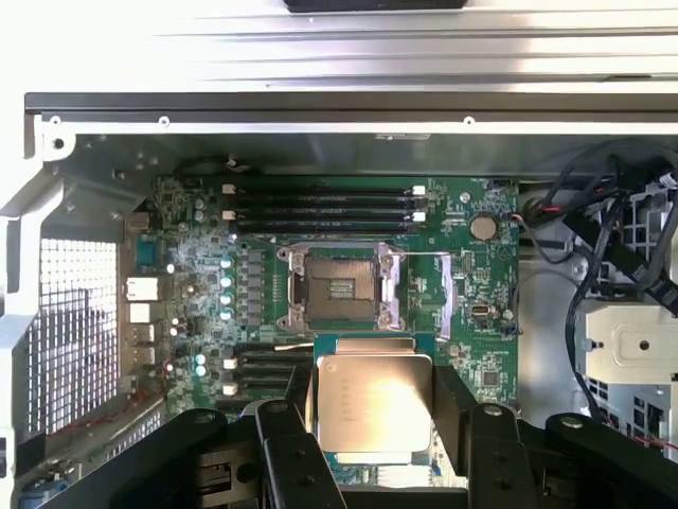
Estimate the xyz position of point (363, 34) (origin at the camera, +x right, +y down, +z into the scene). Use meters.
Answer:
(0.022, -0.194, 0.358)

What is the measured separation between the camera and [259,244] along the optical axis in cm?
33.8

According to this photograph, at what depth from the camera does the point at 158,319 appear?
0.330 metres

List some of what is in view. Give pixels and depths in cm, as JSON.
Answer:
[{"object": "cpu cover", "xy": [446, 297], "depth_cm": 33.5}]

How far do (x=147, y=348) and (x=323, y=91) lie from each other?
24.6 centimetres

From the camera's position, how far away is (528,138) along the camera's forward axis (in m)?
0.223

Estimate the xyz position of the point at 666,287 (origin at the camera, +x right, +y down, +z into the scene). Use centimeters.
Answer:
(20.1, 1.7, 25.2)

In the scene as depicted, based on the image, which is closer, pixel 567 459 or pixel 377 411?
pixel 567 459

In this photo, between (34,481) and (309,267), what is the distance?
0.684ft

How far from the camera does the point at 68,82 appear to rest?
1.202 feet

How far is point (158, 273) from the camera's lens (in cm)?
33.4

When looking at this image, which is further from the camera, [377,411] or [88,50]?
[88,50]

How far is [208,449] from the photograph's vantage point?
0.096m

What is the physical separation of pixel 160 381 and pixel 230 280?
10.0 cm

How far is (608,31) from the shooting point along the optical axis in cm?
35.3

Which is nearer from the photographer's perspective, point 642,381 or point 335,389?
point 335,389

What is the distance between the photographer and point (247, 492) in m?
0.101

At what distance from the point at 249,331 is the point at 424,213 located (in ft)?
0.549
